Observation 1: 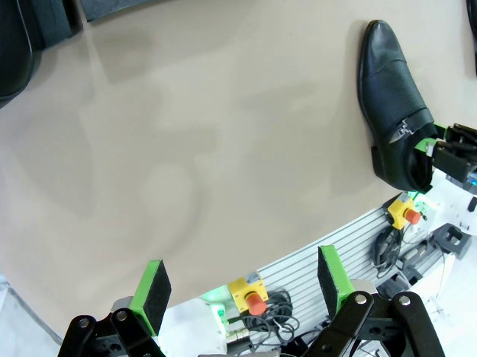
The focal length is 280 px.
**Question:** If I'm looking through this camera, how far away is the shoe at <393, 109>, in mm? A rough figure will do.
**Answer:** about 347 millimeters

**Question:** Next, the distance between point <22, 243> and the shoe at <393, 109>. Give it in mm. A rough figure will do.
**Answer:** about 544 millimeters

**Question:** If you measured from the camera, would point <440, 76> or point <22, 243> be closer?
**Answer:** point <22, 243>

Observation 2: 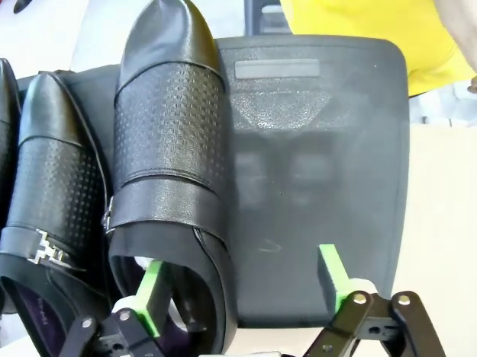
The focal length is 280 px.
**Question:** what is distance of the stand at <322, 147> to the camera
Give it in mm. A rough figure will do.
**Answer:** about 205 millimeters

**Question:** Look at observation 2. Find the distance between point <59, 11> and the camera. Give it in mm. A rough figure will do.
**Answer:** about 1513 millimeters

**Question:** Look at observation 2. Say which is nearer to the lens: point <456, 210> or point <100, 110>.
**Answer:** point <100, 110>

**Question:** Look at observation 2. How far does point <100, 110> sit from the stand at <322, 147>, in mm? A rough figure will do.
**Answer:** about 187 millimeters

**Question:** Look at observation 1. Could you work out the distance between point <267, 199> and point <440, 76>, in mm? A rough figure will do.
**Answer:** about 459 millimeters

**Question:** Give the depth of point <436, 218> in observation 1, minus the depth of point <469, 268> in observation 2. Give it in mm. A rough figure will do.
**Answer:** 434 millimeters

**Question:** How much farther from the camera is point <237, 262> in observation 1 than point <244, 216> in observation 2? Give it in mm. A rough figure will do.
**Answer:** 189 millimeters

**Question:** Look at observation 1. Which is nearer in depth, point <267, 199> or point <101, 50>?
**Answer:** point <101, 50>

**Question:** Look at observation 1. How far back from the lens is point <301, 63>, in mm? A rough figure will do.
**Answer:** about 331 millimeters

